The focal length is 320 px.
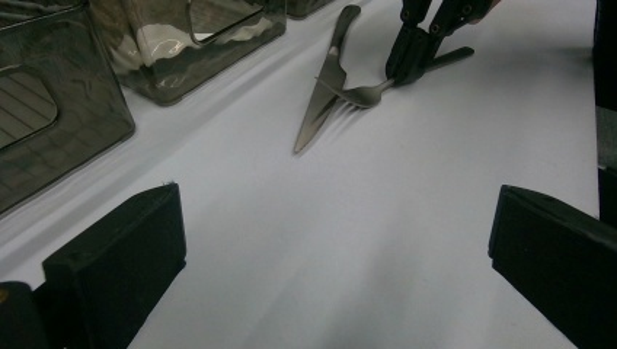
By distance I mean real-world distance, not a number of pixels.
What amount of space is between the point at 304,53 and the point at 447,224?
7.57 inches

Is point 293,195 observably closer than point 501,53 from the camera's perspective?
Yes

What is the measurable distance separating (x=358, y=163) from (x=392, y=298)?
0.084 metres

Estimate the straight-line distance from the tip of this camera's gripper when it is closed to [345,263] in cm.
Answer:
5.5

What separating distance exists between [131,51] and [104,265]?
6.85 inches

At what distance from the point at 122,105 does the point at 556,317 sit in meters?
0.210

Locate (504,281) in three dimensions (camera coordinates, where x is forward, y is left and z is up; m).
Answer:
(0.154, -0.096, -0.052)

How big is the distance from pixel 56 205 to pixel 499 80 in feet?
1.096

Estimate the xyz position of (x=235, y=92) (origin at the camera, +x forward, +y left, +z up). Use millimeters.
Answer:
(237, 55, 62)

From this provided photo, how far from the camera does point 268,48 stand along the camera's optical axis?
0.281 metres

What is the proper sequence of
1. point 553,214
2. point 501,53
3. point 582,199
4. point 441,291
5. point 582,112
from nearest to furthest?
point 553,214 → point 441,291 → point 582,199 → point 582,112 → point 501,53

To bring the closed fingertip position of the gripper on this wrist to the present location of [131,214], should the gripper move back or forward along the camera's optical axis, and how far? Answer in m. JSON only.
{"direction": "back", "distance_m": 0.043}

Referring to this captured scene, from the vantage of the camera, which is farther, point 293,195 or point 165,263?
point 293,195

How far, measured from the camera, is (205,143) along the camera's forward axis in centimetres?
20.0

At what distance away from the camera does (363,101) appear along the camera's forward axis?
0.233 metres

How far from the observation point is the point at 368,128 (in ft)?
0.723

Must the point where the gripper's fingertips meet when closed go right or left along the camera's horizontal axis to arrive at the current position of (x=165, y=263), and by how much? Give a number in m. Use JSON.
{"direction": "left", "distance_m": 0.046}

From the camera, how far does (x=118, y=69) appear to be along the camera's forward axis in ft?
0.689

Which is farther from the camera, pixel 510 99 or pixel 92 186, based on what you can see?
pixel 510 99

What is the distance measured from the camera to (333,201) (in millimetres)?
178

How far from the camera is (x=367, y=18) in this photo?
1.105ft

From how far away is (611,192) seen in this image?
0.199 m

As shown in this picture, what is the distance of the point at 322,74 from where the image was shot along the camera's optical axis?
0.255m

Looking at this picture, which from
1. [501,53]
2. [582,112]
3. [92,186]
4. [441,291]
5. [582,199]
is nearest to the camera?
[441,291]

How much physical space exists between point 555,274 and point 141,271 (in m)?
0.087

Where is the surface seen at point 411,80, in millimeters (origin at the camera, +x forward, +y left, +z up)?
(249, -81, 74)

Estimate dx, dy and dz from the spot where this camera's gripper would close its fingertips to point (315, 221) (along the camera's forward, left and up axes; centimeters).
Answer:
(5.5, 0.6, -1.8)
